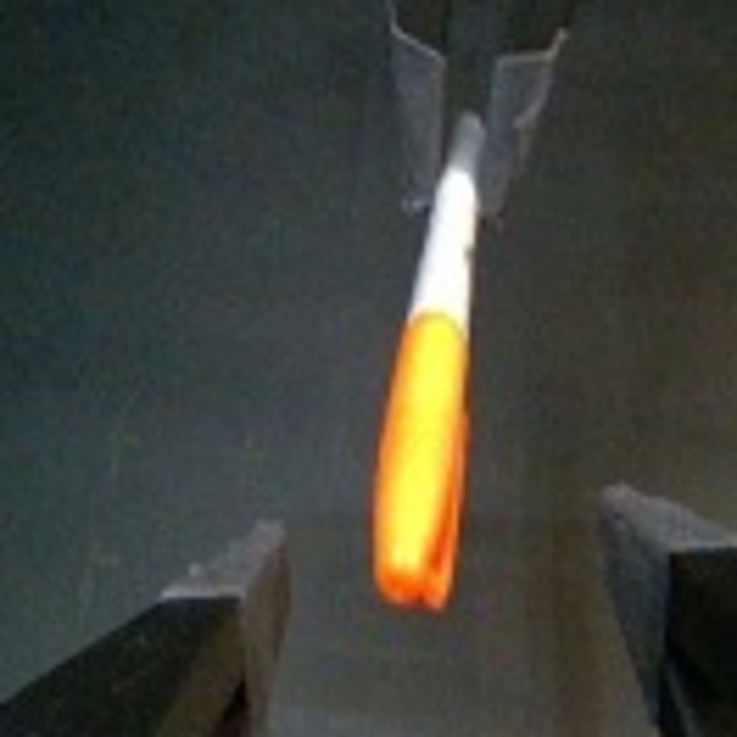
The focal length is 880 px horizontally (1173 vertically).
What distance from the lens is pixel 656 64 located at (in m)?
0.474

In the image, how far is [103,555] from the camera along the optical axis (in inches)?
13.22

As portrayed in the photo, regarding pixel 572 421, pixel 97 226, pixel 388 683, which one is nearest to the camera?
pixel 388 683

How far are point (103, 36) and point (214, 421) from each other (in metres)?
0.209

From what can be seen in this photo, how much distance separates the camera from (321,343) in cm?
38.3

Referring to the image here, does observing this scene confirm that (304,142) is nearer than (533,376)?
No

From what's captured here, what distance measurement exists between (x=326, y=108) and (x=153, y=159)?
0.089 m

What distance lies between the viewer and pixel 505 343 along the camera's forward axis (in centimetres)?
38.3

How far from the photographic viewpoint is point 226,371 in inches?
14.84

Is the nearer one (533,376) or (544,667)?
(544,667)

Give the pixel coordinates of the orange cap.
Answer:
(427, 460)

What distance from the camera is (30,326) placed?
1.277 feet

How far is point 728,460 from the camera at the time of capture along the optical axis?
0.353m

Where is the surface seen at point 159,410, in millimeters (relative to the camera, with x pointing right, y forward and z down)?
(-86, 367, 13)

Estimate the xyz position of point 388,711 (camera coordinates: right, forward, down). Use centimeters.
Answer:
(0.7, 30.6, 9.1)

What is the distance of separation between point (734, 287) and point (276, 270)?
0.212 m

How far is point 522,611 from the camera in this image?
323mm

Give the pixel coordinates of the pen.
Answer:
(438,354)

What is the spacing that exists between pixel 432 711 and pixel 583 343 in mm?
145
